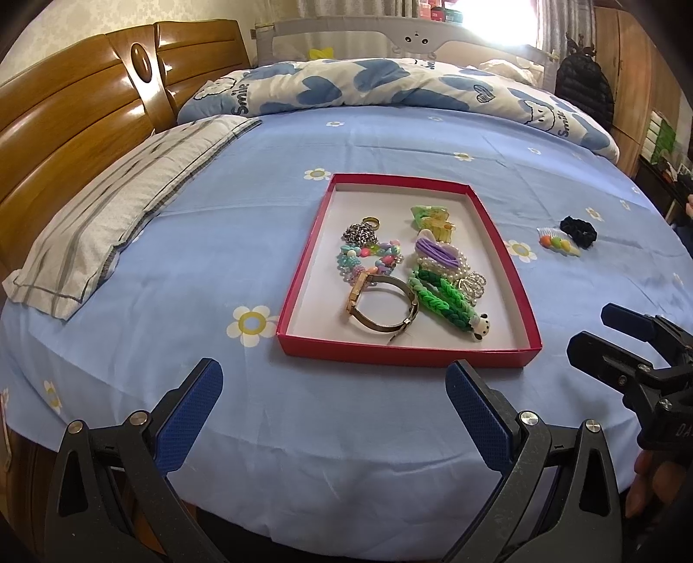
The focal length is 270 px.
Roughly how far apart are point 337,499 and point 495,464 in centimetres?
12.2

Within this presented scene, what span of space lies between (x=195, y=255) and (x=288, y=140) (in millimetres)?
407

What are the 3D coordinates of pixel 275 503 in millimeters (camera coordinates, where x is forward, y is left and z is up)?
(130, 39, -145)

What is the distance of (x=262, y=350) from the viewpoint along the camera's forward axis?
0.691ft

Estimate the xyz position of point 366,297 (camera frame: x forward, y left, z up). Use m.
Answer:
(0.246, -0.030, -0.012)

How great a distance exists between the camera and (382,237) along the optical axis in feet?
1.020

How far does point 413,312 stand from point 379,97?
2.806 ft

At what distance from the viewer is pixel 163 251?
32.1 cm

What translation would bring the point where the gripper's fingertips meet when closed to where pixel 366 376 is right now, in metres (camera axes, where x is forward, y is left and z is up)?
(0.062, -0.024, -0.034)

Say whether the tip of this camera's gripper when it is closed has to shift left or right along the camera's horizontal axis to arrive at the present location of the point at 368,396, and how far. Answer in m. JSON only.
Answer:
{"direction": "right", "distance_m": 0.025}

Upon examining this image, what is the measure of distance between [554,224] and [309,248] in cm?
40.2

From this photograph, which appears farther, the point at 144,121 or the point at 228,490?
the point at 144,121

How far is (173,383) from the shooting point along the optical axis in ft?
0.619

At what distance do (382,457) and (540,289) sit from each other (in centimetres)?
25.0

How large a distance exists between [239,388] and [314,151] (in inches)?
18.79

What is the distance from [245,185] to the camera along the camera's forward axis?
0.426 meters

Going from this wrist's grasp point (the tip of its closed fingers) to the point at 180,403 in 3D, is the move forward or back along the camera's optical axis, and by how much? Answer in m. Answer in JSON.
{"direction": "back", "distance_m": 0.059}

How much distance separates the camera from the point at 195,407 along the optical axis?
79 mm

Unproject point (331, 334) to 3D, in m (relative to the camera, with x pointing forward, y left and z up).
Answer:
(0.220, 0.002, -0.041)

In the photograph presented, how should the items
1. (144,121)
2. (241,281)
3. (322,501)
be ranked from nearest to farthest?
1. (322,501)
2. (241,281)
3. (144,121)

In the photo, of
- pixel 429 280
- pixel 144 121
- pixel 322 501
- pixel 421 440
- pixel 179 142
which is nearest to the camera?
pixel 322 501

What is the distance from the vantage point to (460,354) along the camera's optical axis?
0.568 feet

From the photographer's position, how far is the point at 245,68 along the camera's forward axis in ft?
3.884

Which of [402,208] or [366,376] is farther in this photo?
[402,208]

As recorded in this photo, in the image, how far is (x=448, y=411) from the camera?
0.549 ft

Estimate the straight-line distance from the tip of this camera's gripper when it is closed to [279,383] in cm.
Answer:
8.4

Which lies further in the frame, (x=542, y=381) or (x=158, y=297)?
(x=158, y=297)
